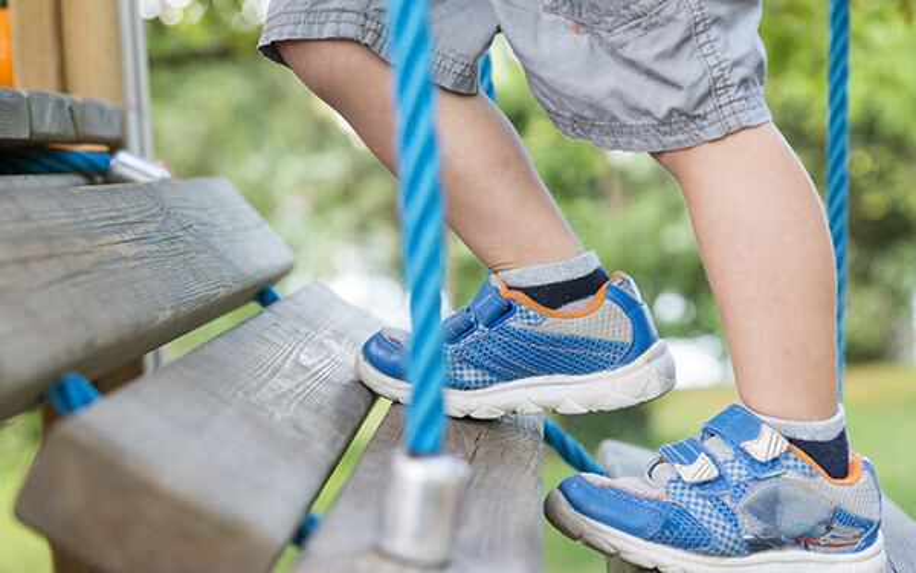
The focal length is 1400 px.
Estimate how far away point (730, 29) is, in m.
0.75
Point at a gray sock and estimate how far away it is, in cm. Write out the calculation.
Pixel: (559, 281)
Edges: (506, 283), (608, 278)
Span in the image = √((608 − 506)² + (283 − 278)²) = 102 px
Real span ≈ 6.0 cm
Depth = focal length × real span ÷ span in the image = 1400 × 6.0 ÷ 102 = 82.4 cm
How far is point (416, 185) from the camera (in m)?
0.59
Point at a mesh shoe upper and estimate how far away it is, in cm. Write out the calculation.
Pixel: (736, 494)
Edges: (559, 488), (880, 500)
Span in the image = √((880 − 559)² + (500 − 488)²) = 321 px
Real span ≈ 17.5 cm
Depth = focal length × real span ÷ span in the image = 1400 × 17.5 ÷ 321 = 76.3 cm
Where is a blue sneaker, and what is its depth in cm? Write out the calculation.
Pixel: (535, 356)
Edges: (358, 365), (666, 347)
Span in the image = √((666 − 358)² + (365 − 347)²) = 309 px
Real span ≈ 18.0 cm
Depth = focal length × real span ÷ span in the image = 1400 × 18.0 ÷ 309 = 81.6 cm
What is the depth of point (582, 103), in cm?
77.8
